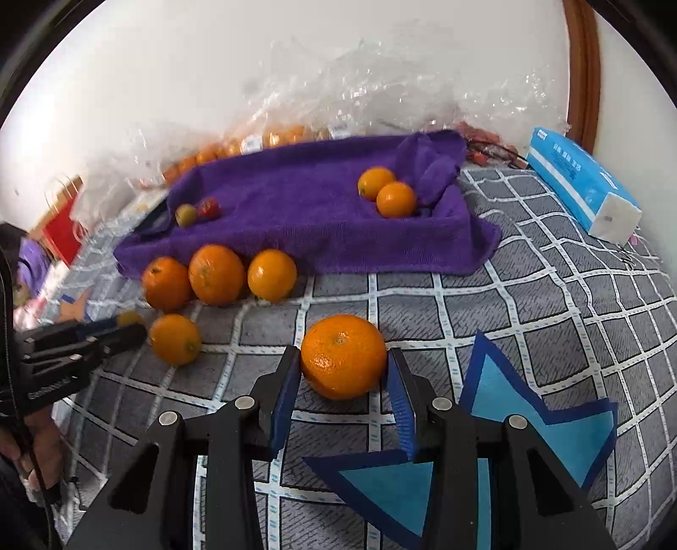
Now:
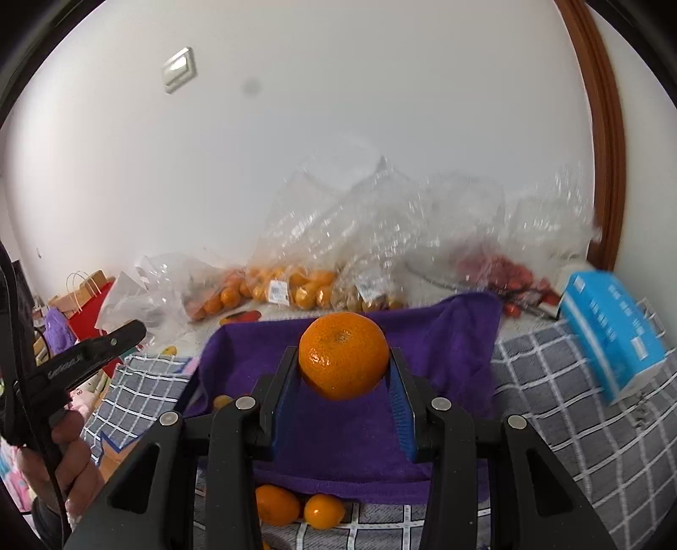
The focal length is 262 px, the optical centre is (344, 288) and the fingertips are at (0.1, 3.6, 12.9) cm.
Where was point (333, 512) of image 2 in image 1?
[282, 272]
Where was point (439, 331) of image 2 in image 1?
[405, 151]
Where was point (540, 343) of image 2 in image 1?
[507, 175]
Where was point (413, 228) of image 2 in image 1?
[384, 78]
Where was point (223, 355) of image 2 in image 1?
[193, 189]
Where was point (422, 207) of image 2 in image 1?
[393, 63]
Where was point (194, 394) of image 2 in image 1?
[159, 216]
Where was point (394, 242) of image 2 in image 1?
[366, 87]
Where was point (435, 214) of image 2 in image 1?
[404, 68]
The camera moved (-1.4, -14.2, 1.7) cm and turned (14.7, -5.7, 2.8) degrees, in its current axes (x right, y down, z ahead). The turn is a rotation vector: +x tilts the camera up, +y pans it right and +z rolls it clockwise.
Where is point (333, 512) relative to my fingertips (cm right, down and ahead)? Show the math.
Match in image 1: (282, 272)
Lens distortion: too large to triangulate
Estimated depth: about 14.3 cm
Right of the camera: about -0.8 cm
Down from the camera: about 16.9 cm
From the fingertips = (right, down, depth) - fingertips = (-0.8, 16.9, 14.3) - (0.1, 3.6, 12.9) = (-0.9, 13.3, 1.4) cm
Would closing now pinch that exact spot? no
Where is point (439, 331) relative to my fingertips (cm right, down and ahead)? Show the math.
Match in image 1: (405, 151)
Lens distortion: too large to triangulate
Estimated depth: about 27.4 cm
Right of the camera: about 10.6 cm
Down from the camera: about 4.8 cm
From the fingertips = (right, down, depth) - fingertips = (10.6, 4.8, 27.4) - (0.1, 3.6, 12.9) = (10.5, 1.2, 14.5) cm
Would closing now pinch that exact spot? no
